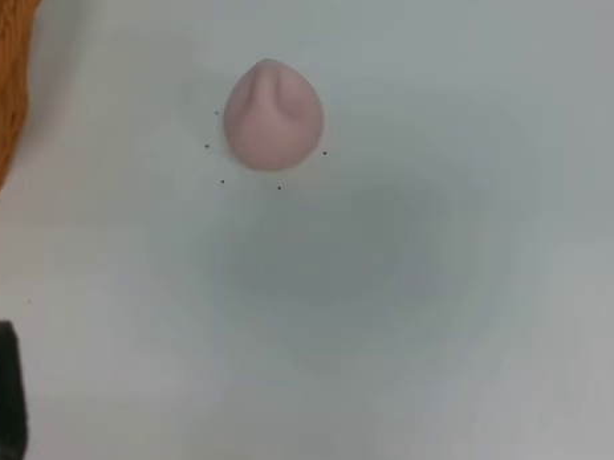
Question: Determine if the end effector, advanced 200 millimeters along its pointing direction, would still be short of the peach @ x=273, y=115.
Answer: Yes.

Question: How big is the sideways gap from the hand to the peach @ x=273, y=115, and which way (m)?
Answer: 0.016 meters left.

